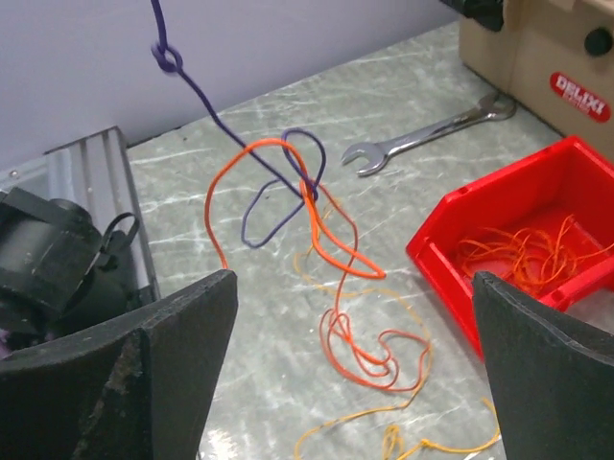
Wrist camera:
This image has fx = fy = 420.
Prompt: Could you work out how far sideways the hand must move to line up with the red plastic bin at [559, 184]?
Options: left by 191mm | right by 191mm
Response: right by 191mm

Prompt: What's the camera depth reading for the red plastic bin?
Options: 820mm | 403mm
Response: 403mm

